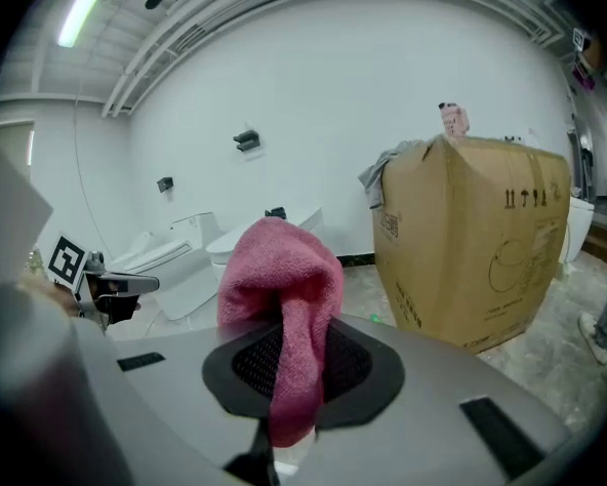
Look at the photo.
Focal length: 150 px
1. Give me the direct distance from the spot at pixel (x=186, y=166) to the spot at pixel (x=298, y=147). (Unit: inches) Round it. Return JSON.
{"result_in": 44}
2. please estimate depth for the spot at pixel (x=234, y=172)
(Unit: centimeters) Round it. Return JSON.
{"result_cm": 111}
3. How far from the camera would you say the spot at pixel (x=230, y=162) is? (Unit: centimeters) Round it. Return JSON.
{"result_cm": 109}
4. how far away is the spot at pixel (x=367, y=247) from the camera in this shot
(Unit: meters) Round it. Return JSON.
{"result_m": 1.07}
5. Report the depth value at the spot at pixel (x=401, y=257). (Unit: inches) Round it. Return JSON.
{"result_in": 19}
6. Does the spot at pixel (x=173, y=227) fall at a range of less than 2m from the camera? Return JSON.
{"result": true}
